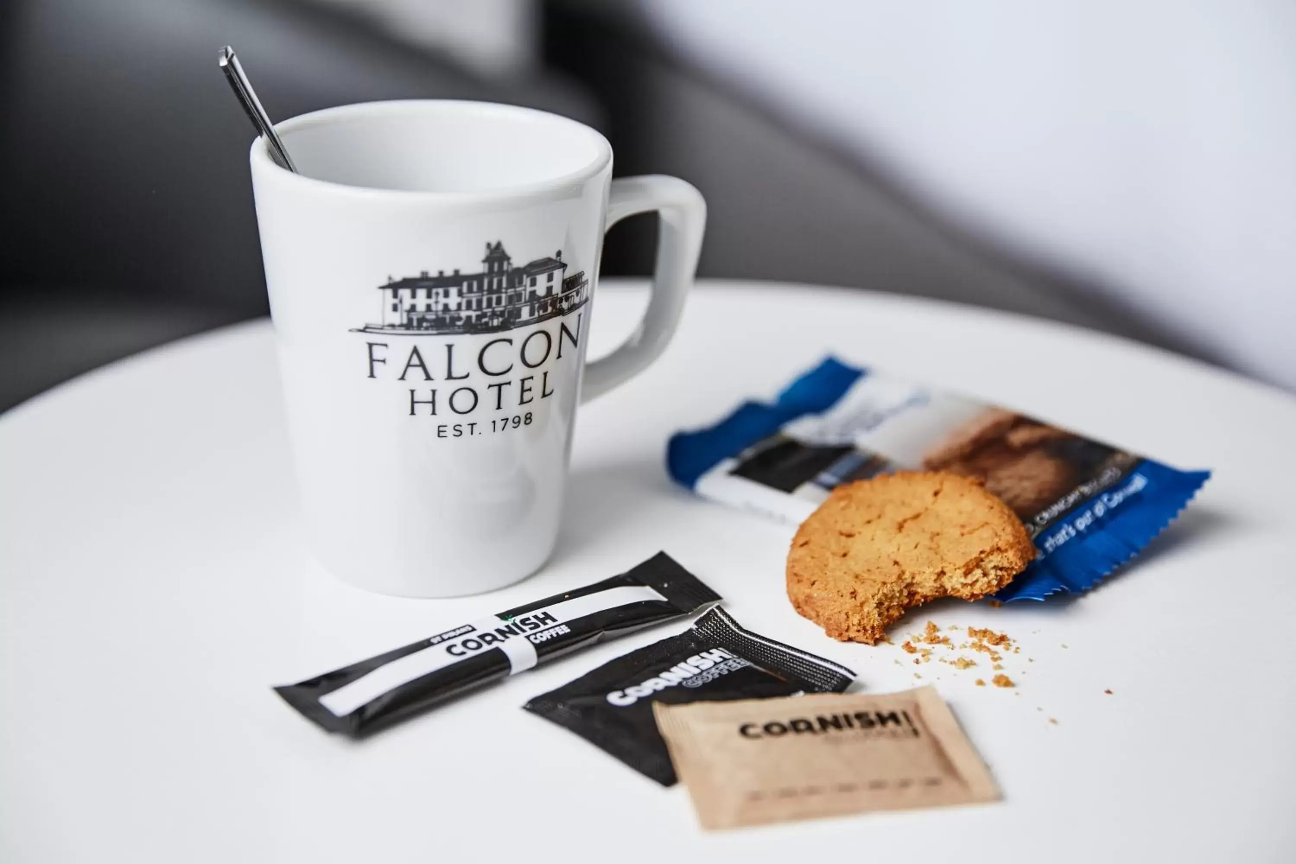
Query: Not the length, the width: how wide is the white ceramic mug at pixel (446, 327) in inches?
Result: 3.5 in or so.
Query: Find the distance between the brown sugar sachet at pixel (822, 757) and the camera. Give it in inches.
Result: I'd estimate 14.9 in.
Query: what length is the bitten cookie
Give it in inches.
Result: My estimate is 2.2 in.
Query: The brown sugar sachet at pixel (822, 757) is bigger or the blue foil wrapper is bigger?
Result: Probably the blue foil wrapper.
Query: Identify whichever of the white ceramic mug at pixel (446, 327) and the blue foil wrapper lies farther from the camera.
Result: The blue foil wrapper is farther.
